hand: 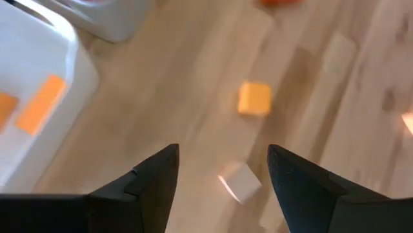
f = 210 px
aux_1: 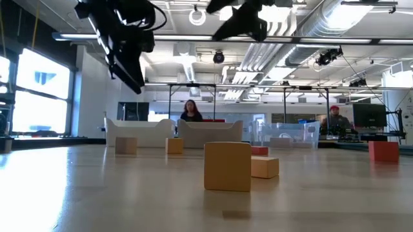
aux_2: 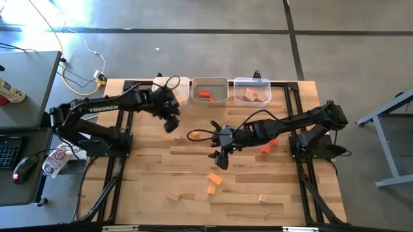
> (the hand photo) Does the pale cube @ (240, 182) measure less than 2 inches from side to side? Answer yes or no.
yes
